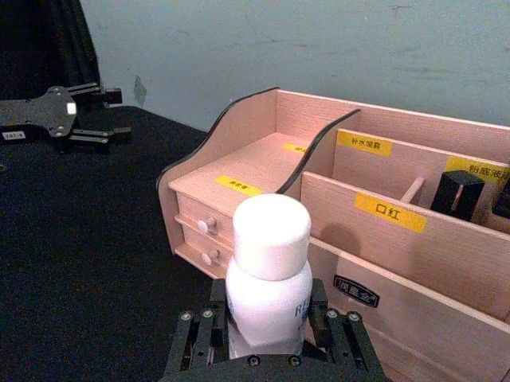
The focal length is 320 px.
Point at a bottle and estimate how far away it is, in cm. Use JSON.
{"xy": [268, 282], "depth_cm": 12.9}
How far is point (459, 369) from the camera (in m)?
0.173
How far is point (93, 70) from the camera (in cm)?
88.4
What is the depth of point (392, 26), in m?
0.341
